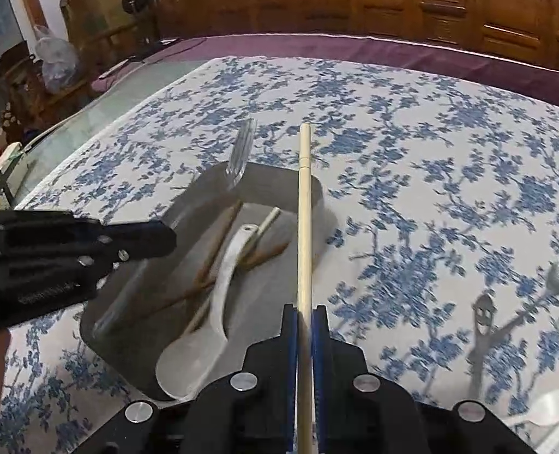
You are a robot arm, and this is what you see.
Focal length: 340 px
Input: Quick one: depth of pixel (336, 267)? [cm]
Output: Estimated at 27.3 centimetres.
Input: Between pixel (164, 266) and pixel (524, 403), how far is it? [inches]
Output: It comes to 12.3 inches.
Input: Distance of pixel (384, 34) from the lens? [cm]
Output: 104.2 centimetres.
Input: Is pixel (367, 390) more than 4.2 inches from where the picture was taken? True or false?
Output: false
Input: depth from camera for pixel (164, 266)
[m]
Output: About 0.292 metres from the camera.
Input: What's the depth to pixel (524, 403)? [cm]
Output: Roughly 15.9 centimetres from the viewpoint.
